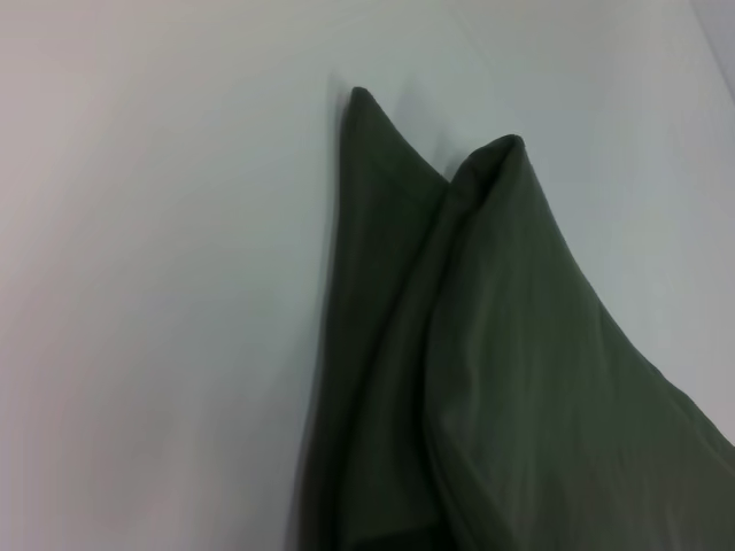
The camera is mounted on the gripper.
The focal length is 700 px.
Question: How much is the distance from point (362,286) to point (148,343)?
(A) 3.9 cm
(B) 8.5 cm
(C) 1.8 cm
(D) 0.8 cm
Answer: B

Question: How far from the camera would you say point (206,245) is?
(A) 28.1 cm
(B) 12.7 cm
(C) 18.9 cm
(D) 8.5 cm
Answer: C

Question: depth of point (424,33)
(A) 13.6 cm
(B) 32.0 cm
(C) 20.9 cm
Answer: B

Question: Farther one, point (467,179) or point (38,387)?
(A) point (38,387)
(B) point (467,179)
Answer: B

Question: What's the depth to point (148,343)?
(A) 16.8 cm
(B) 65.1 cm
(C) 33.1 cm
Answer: A

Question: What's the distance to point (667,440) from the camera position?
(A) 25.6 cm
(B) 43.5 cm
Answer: B

